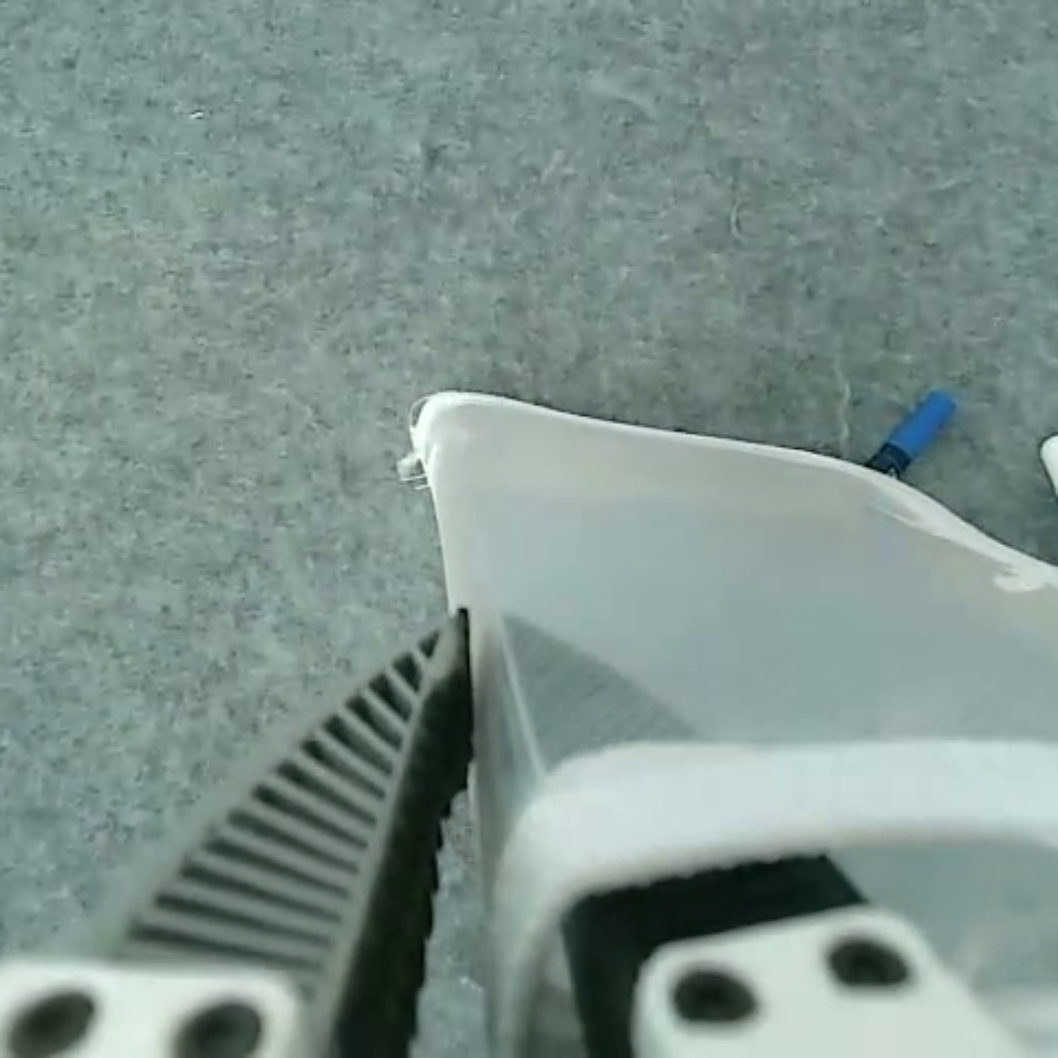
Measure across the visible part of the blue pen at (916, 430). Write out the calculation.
True size ~ 3.1 cm
Opposite edges: (882, 470), (949, 394)
Size in the image = sqrt((949 - 882)**2 + (470 - 394)**2) = 101 px
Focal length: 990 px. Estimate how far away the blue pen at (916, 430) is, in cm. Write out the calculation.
Depth = focal length * true size / size in the image = 990 * 3.1 / 101 = 30.4 cm
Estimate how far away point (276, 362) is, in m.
0.298
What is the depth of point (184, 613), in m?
0.282
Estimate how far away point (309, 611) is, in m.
0.283
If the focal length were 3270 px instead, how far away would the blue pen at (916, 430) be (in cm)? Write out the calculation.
Depth = focal length * true size / size in the image = 3270 * 3.1 / 101 = 100.4 cm
